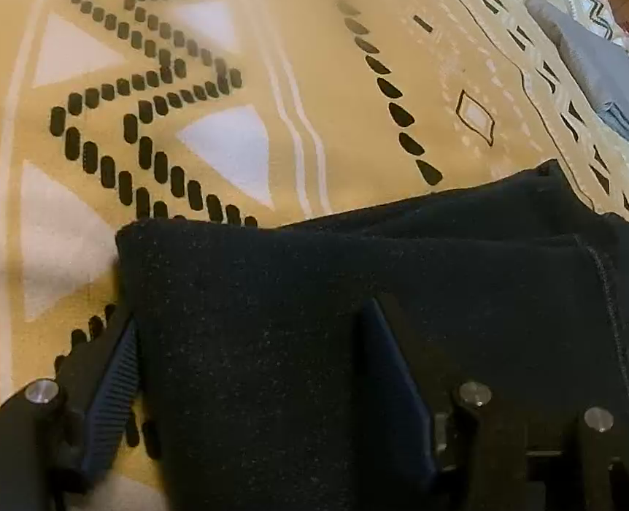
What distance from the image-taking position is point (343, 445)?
101 millimetres

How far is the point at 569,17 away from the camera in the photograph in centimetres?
68.7

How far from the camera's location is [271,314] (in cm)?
10.7

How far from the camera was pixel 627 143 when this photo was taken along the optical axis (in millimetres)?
616

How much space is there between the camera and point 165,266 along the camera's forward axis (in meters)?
0.10

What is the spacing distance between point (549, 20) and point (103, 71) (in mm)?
822

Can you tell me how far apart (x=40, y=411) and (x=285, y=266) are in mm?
68

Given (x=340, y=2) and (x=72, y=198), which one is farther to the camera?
(x=340, y=2)

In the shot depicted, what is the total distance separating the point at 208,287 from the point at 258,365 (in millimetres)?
21

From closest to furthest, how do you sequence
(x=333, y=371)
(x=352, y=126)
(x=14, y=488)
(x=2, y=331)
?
(x=14, y=488) < (x=2, y=331) < (x=333, y=371) < (x=352, y=126)

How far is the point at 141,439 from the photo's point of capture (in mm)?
85

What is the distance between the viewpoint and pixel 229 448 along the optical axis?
90mm

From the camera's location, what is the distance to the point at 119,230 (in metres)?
0.10

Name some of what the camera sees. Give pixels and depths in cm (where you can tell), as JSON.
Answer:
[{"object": "folded grey garment", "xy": [601, 70], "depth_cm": 63.1}, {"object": "black pants", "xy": [403, 287]}]

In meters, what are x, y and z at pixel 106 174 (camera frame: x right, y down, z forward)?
(-0.054, -0.020, 0.106)

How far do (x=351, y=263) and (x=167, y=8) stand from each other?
12.0cm

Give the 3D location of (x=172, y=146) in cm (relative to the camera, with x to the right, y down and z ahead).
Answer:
(-4.1, -3.1, 12.3)

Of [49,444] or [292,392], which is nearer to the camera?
[49,444]
